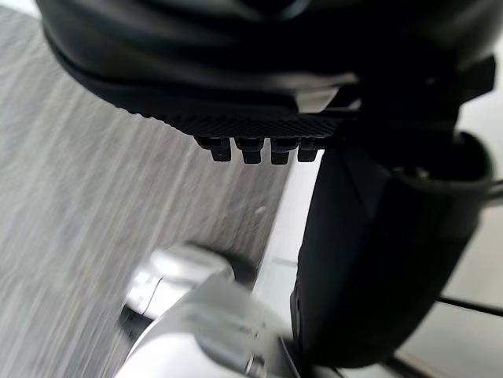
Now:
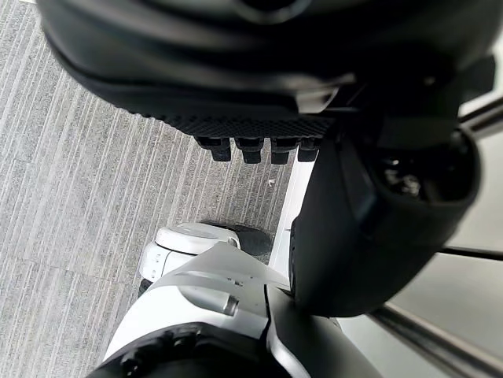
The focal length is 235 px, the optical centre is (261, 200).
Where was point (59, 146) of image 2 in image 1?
[44, 153]
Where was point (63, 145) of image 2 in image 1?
[49, 152]
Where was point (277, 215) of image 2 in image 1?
[265, 242]
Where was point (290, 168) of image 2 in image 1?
[280, 196]
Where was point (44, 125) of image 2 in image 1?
[31, 130]
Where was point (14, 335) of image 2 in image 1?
out of view
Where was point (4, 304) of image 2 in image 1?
out of view
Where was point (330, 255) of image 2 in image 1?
on the gripper
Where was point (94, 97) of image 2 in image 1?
[91, 108]
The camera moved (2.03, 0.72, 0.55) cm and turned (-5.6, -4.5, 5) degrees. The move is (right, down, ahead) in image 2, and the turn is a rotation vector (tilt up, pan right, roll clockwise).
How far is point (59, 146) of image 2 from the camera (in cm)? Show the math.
Same point in image 1: (44, 153)
Lens distortion: small
Corrected for the turn = (44, 153) rotated by (5.6, 4.5, -5) degrees = (68, 150)
Shift in x = 68 - 59 = 9 px, too small to triangulate
Estimated depth ≈ 59.0 cm
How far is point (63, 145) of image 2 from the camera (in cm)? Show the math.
Same point in image 1: (49, 152)
Lens distortion: small
Corrected for the turn = (49, 152) rotated by (5.6, 4.5, -5) degrees = (72, 149)
Shift in x = 72 - 63 = 9 px, too small to triangulate
Estimated depth ≈ 59.1 cm
